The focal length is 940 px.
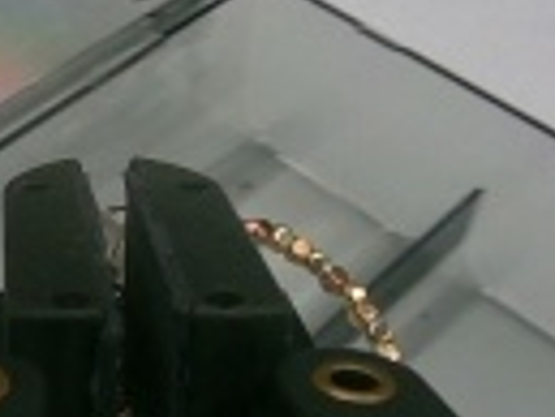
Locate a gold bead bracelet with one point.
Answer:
[316,264]

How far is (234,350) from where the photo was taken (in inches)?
3.30

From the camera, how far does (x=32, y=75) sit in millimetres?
240

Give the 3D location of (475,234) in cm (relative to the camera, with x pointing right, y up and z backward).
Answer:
(3.9, -0.6, -20.9)

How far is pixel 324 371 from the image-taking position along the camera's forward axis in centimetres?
8.1

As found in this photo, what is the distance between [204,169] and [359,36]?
5.0 cm

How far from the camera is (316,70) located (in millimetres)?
212

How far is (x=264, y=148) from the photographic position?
235 mm

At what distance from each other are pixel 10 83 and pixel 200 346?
17.2 cm

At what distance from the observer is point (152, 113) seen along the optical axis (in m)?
0.20

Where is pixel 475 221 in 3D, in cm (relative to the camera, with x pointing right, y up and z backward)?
(3.9, -0.3, -20.7)

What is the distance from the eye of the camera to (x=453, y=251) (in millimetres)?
213

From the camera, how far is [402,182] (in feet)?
0.70

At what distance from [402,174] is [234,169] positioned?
0.04 metres
